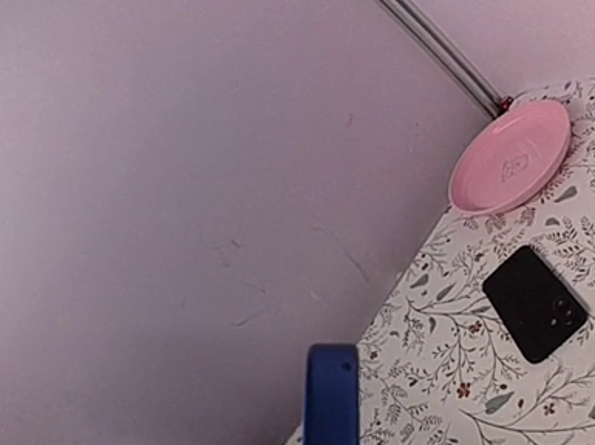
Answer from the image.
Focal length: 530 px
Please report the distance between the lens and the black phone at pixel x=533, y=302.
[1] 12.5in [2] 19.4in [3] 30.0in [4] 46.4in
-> 2
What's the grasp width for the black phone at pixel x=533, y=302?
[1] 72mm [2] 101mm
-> 1
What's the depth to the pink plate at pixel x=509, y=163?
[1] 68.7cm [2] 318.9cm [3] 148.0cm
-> 1
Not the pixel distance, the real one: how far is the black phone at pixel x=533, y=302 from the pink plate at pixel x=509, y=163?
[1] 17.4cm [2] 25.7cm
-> 2
